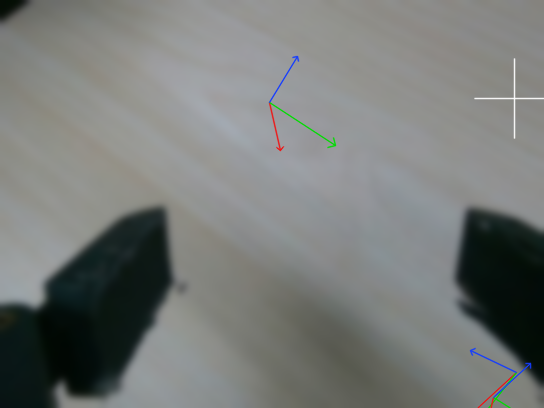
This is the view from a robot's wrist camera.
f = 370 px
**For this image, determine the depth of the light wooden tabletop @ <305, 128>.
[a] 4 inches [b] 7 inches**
[b] 7 inches

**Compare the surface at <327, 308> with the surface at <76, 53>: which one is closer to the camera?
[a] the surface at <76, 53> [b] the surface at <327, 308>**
[b] the surface at <327, 308>

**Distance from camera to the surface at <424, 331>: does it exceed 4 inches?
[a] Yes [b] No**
[a] Yes

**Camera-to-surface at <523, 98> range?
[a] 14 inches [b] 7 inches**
[b] 7 inches

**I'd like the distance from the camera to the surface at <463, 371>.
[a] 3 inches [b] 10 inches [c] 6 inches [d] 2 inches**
[c] 6 inches

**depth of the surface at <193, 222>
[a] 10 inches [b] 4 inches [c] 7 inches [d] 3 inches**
[c] 7 inches

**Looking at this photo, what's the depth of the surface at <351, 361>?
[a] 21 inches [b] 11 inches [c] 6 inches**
[c] 6 inches

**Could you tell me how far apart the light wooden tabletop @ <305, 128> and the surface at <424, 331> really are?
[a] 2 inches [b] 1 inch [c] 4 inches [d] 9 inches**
[c] 4 inches

